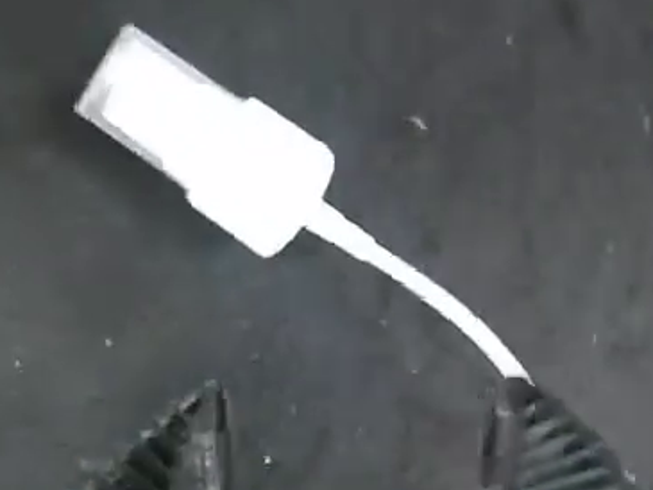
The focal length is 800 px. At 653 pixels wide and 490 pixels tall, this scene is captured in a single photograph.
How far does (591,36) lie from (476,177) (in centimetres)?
3.5

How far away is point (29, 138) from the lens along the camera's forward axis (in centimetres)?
15.0

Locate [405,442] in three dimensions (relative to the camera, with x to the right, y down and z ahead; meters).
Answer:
(0.019, 0.047, 0.187)

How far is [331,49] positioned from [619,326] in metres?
0.092

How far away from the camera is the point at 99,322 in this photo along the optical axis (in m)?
0.163

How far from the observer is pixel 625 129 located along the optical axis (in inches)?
6.80

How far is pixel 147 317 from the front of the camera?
0.165 m

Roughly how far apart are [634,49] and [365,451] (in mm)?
103

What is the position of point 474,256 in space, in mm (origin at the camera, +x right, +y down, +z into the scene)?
(32, 3, 177)

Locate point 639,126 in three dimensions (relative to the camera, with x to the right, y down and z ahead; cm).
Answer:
(6.6, -2.5, 17.3)

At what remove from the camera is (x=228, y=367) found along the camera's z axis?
172 mm

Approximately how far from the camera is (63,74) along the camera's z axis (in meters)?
0.148

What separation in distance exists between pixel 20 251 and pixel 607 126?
12.1cm

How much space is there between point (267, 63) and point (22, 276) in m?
0.062

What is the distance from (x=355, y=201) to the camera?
0.167 meters

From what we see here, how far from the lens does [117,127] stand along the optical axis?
0.482ft

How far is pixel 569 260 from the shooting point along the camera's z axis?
0.594 feet
